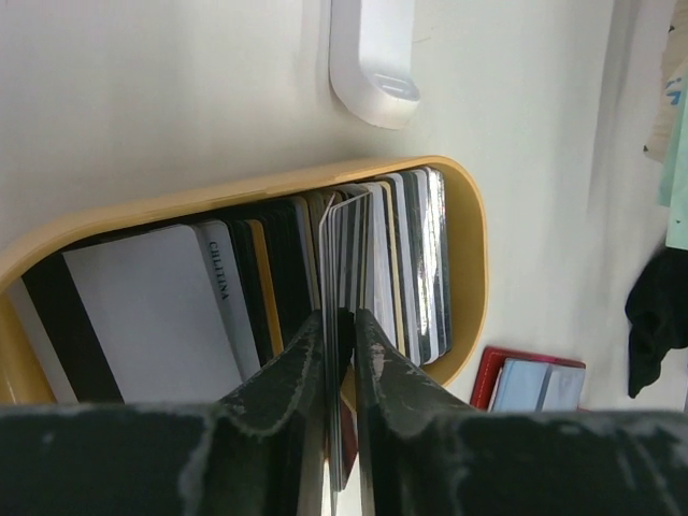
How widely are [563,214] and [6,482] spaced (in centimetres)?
36.2

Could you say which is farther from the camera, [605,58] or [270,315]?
[605,58]

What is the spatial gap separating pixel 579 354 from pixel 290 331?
0.33 meters

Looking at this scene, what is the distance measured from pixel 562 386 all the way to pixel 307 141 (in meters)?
0.29

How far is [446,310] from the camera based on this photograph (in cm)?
20.8

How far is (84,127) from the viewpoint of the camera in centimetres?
14.0

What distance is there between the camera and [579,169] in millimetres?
344

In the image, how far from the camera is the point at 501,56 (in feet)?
0.87

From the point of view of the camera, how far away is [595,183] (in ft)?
1.19

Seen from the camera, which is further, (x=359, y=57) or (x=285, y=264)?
(x=359, y=57)

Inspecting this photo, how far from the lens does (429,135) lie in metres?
0.24

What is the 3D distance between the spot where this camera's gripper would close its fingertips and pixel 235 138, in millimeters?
78

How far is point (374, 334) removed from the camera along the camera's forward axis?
11.4 centimetres

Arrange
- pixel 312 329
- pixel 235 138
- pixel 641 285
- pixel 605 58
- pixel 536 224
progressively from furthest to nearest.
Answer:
pixel 641 285 → pixel 605 58 → pixel 536 224 → pixel 235 138 → pixel 312 329

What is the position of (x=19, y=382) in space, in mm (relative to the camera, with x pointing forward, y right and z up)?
(132, -93, -36)

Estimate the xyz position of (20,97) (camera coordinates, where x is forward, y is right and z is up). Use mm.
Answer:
(130, -91, 45)

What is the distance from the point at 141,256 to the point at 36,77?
0.197 feet

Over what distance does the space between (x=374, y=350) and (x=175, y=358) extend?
0.07 m

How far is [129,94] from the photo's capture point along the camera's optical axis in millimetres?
147

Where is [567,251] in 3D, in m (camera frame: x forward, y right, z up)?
(0.351, 0.170, 0.005)

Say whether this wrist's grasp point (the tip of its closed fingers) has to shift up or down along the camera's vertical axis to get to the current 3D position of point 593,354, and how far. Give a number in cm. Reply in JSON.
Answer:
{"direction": "down", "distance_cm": 6.8}

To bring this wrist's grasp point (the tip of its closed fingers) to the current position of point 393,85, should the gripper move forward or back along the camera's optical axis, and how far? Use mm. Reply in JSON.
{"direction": "forward", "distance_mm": 36}

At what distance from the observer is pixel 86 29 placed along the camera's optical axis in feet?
0.45

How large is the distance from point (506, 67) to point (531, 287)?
148 mm

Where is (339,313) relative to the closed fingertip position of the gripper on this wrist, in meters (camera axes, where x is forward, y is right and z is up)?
(-0.014, 0.000, 0.003)

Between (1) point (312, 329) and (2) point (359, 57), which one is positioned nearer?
(1) point (312, 329)

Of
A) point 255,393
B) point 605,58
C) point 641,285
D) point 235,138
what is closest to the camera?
point 255,393
